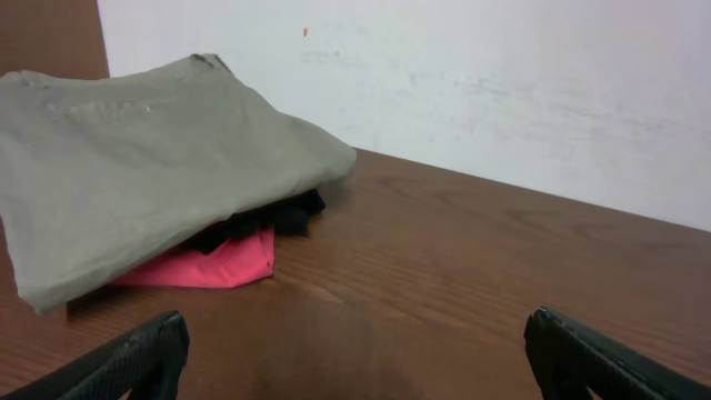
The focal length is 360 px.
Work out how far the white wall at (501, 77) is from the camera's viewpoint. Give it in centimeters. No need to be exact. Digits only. 53
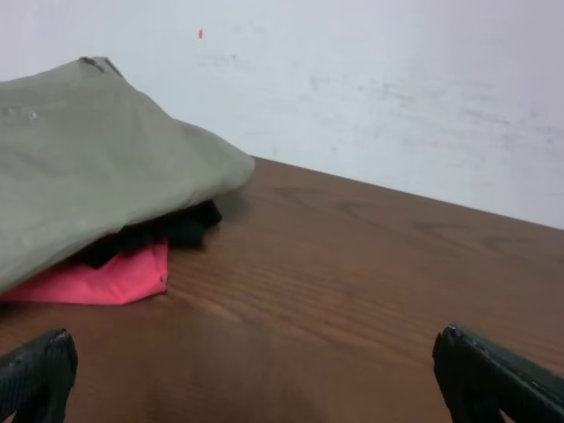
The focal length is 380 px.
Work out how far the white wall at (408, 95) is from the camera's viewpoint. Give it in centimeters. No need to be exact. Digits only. 55
